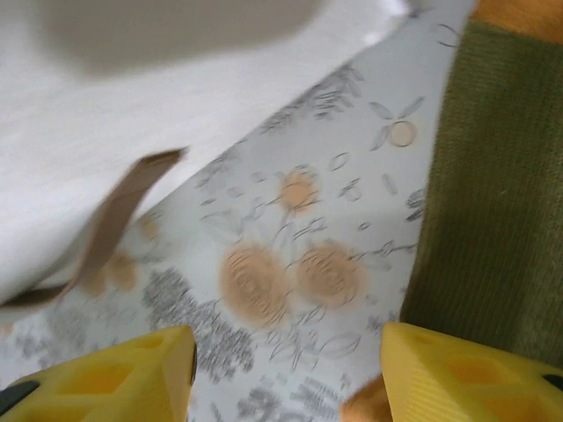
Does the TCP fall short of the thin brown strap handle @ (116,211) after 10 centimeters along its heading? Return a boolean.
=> false
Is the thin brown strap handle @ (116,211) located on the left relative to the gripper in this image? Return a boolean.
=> true
